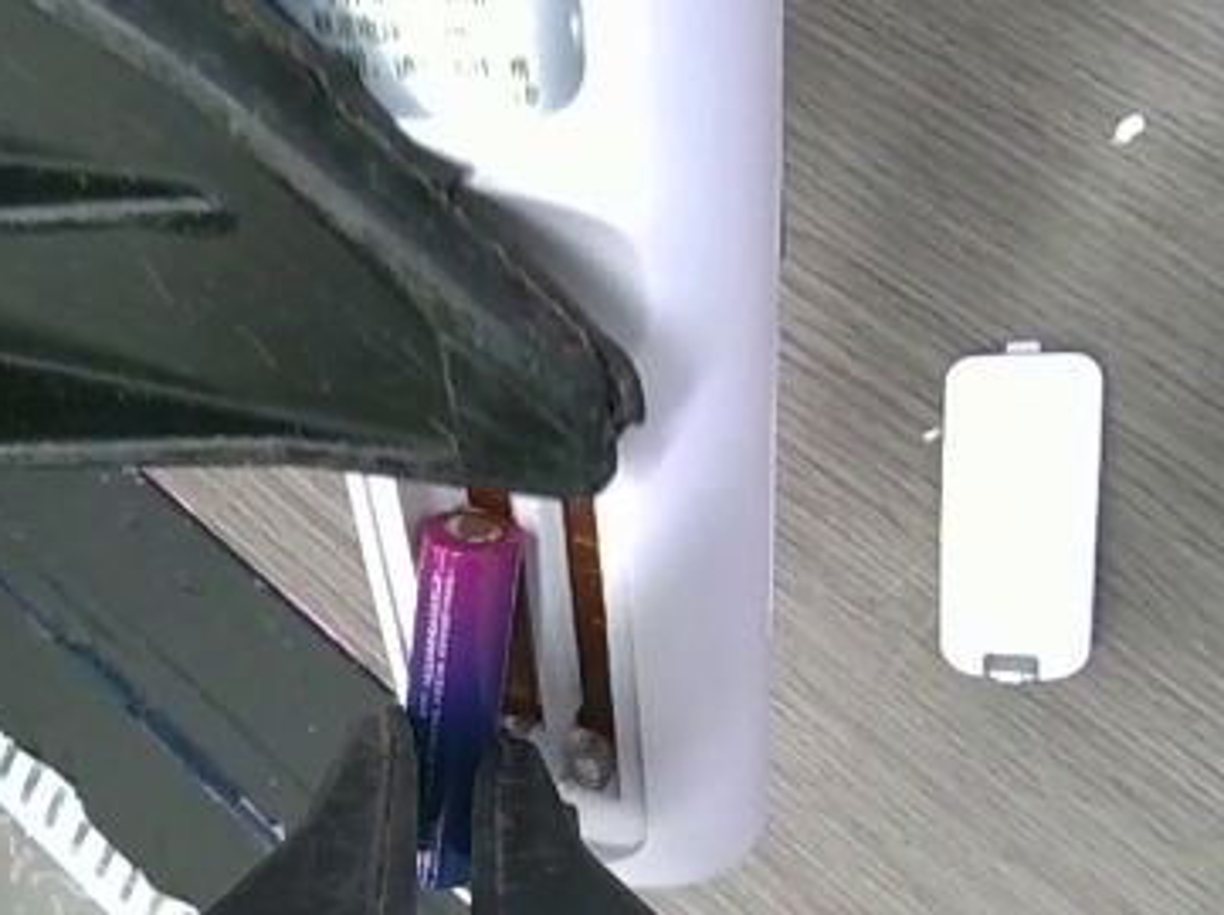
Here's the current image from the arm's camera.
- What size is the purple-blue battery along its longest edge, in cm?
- around 4.0 cm
